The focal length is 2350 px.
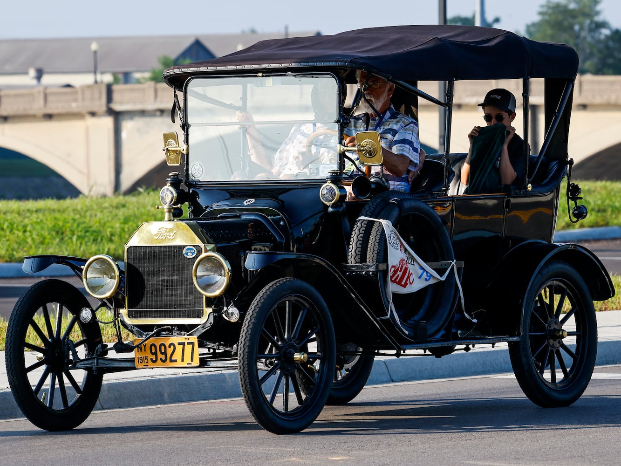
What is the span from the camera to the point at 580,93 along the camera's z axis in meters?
78.3

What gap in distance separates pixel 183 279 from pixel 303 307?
2.28 feet

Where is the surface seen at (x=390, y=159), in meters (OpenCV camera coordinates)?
(0.48, -0.45, 14.20)

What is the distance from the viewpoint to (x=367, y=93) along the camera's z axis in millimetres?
14345

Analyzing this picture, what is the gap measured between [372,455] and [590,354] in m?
4.24

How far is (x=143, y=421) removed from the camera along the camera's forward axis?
1393cm

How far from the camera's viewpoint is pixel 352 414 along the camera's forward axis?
47.3ft

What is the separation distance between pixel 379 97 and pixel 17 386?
311cm

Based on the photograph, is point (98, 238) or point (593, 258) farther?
point (98, 238)

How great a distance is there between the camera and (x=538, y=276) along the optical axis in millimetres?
14576

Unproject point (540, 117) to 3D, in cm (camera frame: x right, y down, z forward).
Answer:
(776, -390, 7909)

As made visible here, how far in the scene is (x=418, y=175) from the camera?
1513cm

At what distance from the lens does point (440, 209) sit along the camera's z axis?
567 inches

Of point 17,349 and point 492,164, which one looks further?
point 492,164

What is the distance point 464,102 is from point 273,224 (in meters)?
63.0

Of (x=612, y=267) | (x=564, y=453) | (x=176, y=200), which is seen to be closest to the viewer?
(x=564, y=453)

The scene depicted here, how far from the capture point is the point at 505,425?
13262 millimetres

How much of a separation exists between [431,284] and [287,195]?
113cm

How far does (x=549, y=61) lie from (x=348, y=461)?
222 inches

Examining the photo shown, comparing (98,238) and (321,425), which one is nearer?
(321,425)

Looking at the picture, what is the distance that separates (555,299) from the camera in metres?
16.2

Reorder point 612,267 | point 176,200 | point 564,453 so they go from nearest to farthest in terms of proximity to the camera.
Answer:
1. point 564,453
2. point 176,200
3. point 612,267

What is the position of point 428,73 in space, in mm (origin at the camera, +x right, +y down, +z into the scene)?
(701, -943, 13901)
